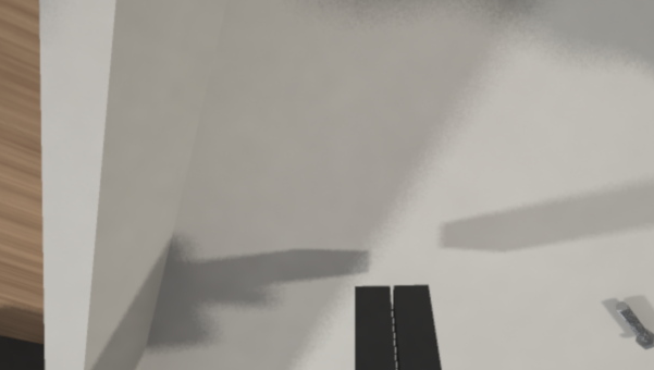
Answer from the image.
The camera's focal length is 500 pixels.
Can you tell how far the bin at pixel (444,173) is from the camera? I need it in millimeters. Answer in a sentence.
The camera sees the bin at pixel (444,173) at a depth of 141 mm.

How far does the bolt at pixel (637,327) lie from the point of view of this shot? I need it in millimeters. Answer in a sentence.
The distance from the camera to the bolt at pixel (637,327) is 166 mm.

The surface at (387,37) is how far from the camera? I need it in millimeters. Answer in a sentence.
The range from the camera to the surface at (387,37) is 119 mm.

